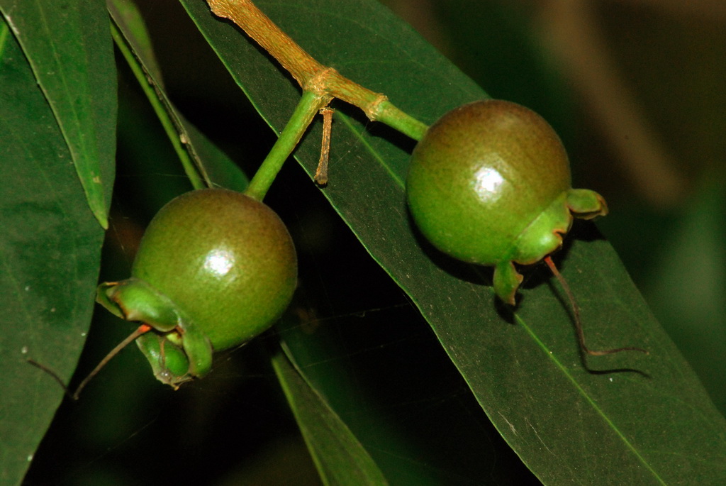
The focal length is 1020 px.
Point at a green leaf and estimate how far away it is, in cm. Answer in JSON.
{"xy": [326, 432], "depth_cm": 19.3}
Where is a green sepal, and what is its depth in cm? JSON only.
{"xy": [169, 333], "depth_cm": 15.0}
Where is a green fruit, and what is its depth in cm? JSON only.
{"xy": [495, 188], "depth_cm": 14.7}
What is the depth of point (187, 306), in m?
0.146
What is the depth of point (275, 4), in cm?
18.2
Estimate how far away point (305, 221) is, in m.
0.206
